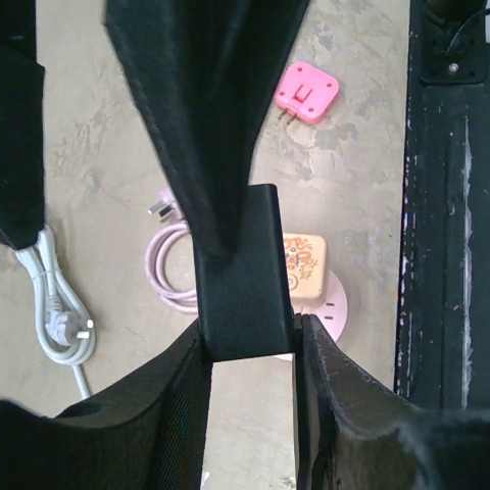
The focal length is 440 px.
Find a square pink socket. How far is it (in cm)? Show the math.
Pixel: (305, 94)
Edge pixels: (295, 116), (318, 69)
Apparent span = sqrt((318 - 295)^2 + (116 - 69)^2) = 52 px
Real span ≈ 6.1 cm
Distance = focal length * real span / apparent span = 440 * 6.1 / 52 = 51.6 cm
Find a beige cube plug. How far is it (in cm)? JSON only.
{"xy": [303, 245], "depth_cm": 37.3}
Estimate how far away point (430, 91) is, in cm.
48.3
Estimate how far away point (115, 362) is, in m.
0.461
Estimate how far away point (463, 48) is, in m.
0.482
